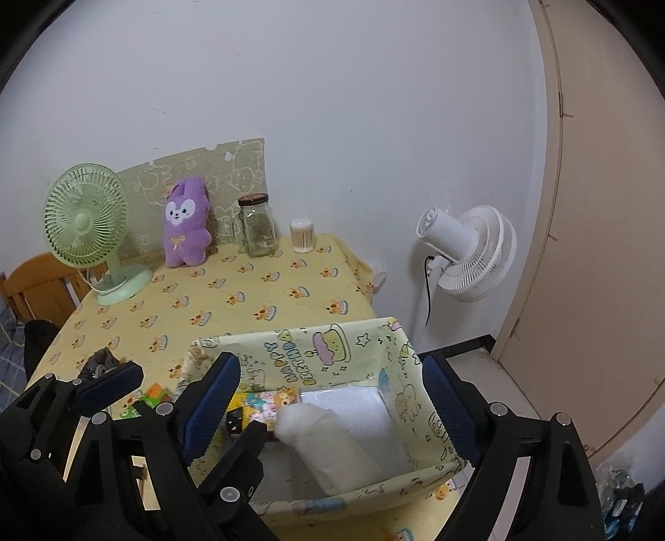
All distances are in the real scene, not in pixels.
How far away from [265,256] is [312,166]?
0.27 metres

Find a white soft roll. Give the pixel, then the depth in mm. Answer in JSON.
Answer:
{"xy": [332, 441], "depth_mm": 167}

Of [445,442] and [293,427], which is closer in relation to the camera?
[445,442]

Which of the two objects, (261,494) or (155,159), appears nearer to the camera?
(261,494)

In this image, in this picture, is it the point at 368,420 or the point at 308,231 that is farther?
the point at 308,231

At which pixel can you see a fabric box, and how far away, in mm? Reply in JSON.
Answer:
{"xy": [290, 354], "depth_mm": 233}

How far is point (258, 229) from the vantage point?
1.856ft

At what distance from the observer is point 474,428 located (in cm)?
6.2

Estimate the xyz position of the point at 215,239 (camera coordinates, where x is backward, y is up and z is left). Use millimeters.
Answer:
(-670, 135, 329)

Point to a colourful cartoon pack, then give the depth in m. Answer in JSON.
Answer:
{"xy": [266, 406], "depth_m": 0.226}

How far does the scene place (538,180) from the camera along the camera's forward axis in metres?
0.73

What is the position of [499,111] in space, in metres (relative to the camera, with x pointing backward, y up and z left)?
(-0.583, 0.608, -0.587)

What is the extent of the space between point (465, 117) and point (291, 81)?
1.760ft

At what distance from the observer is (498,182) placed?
2.398 ft

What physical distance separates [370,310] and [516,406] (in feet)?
3.64

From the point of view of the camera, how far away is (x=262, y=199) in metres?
0.54

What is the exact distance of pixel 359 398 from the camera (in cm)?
26.0

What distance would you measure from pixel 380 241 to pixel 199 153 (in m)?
0.59

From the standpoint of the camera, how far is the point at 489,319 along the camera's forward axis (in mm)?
1109

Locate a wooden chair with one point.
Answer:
(37, 286)

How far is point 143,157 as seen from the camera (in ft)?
1.62
